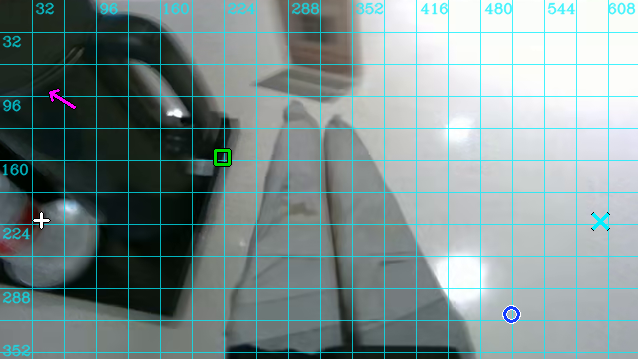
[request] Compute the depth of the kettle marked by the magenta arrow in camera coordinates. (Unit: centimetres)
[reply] 29.5 cm
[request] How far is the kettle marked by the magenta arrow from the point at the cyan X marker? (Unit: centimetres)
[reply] 48.8 cm
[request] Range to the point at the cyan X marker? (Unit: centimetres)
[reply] 43.7 cm
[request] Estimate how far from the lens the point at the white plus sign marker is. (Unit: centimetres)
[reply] 43.6 cm
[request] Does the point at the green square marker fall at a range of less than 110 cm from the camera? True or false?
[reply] true
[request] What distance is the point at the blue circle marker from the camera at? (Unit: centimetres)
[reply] 40.5 cm
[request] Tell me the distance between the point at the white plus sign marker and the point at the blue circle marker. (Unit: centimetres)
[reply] 46.5 cm
